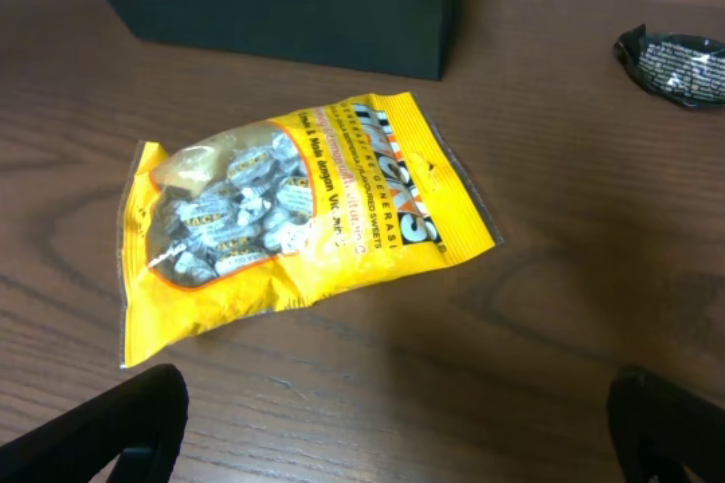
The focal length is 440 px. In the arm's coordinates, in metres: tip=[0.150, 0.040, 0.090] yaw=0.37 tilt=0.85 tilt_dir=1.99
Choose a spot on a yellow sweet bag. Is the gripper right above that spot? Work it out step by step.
Yellow sweet bag: at (316, 205)
Where the gripper would land: (409, 415)
Error right in the picture ≈ -0.038 m
Error up in the picture ≈ 0.082 m
Picture right, in the arm's axes = (cos(yaw), sin(yaw)) = (cos(0.37), sin(0.37)) = (0.932, 0.362)
Picture up, in the arm's axes = (-sin(yaw), cos(yaw)) = (-0.362, 0.932)
Move = error right × picture right + error up × picture up = -0.038 × (0.932, 0.362) + 0.082 × (-0.362, 0.932) = (-0.065, 0.063) m
Goal = tip + move = (0.150, 0.040) + (-0.065, 0.063) = (0.085, 0.103) m
Distance to move = √((-0.065)² + 0.063²) = 0.091 m
Lined up (within 0.02 m)? 0.091 ≥ 0.02, so no
